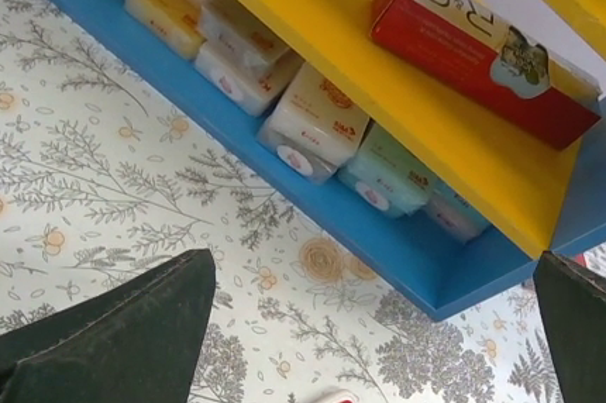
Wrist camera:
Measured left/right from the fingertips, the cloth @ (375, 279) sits 0.4 cm to the left.
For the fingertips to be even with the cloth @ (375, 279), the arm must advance 16.6 cm.
